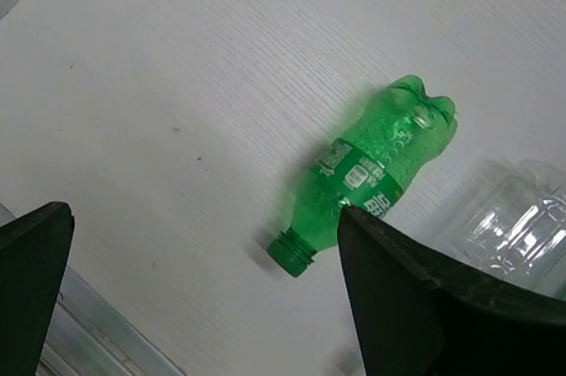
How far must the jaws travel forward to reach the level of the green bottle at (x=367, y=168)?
The gripper's remaining advance to be level with the green bottle at (x=367, y=168) is 11.4 cm.
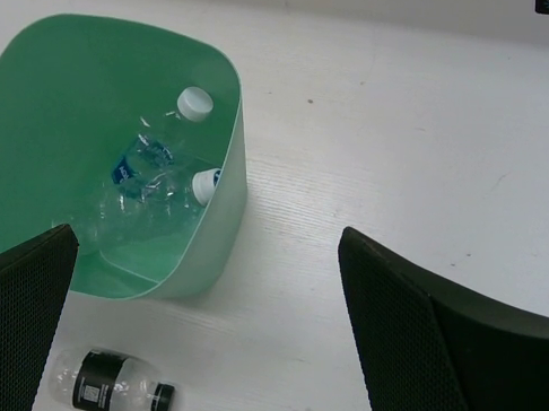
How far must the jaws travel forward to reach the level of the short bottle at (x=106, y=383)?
The gripper's remaining advance to be level with the short bottle at (x=106, y=383) is 5.0 cm.
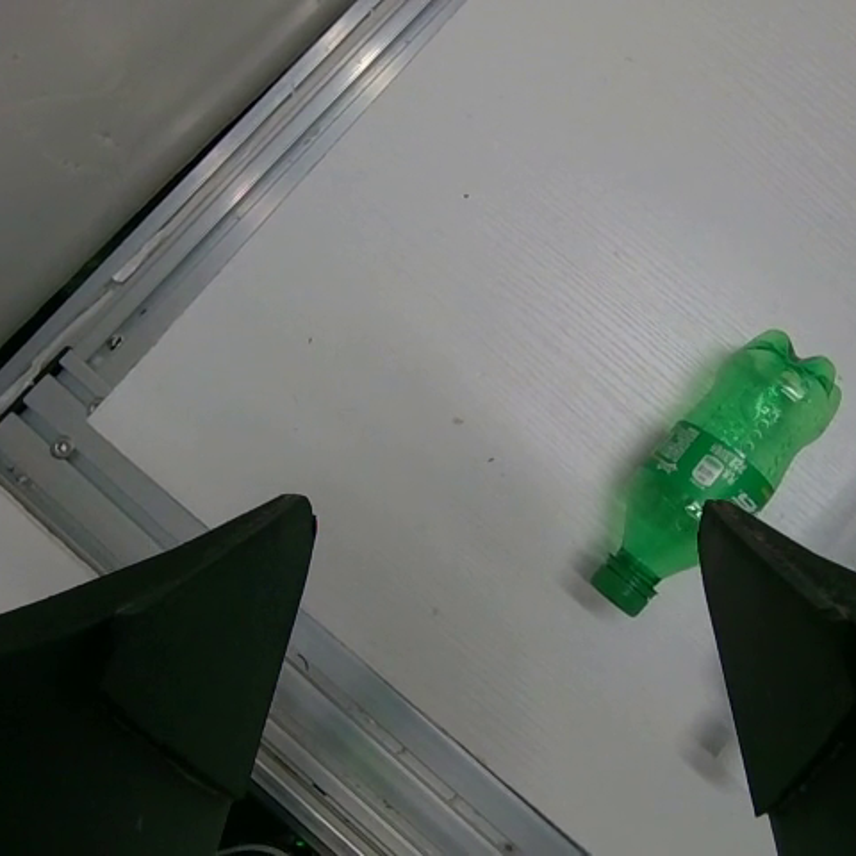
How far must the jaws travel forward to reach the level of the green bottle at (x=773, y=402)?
The gripper's remaining advance to be level with the green bottle at (x=773, y=402) is 14.9 cm.
